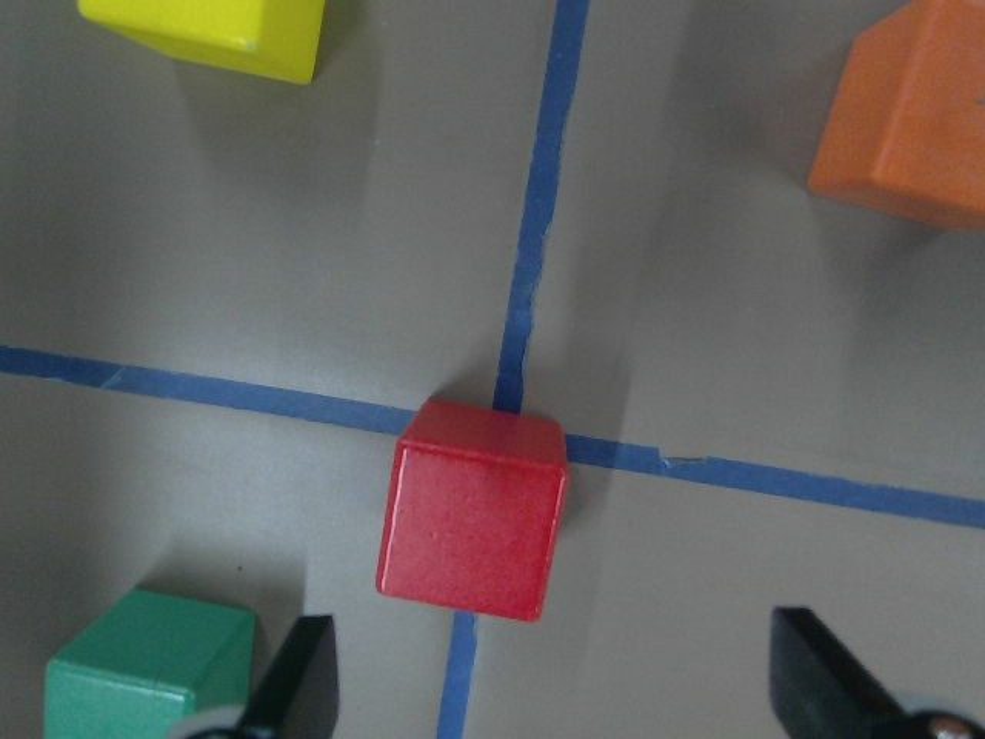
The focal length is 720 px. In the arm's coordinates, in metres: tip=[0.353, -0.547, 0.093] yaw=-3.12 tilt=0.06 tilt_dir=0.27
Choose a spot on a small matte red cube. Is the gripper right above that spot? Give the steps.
Small matte red cube: pixel (474, 508)
Spot straight below the gripper: (547, 552)
Error right in the image ≈ -0.021 m
Error up in the image ≈ 0.013 m
Image right, in the arm's axes = (cos(yaw), sin(yaw)) = (cos(-3.12), sin(-3.12)) = (-1.000, -0.022)
Image up, in the arm's axes = (-sin(yaw), cos(yaw)) = (0.022, -1.000)
Move = error right × image right + error up × image up = -0.021 × (-1.000, -0.022) + 0.013 × (0.022, -1.000) = (0.021, -0.013) m
New position = tip + move = (0.353, -0.547) + (0.021, -0.013) = (0.374, -0.560) m
Distance to move = √(0.021² + (-0.013)²) = 0.025 m
Lined up (within 0.02 m)? 0.025 ≥ 0.02, so no
